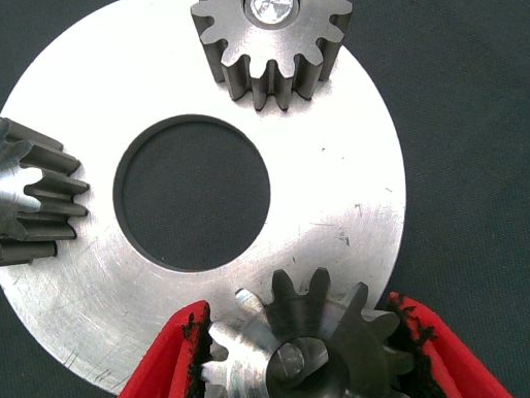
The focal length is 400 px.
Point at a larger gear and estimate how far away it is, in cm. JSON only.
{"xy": [270, 24], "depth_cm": 10.9}
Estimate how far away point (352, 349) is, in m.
0.08
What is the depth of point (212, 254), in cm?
13.6
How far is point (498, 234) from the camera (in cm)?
13.8
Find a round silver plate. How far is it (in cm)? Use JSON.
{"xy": [128, 70], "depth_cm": 13.3}
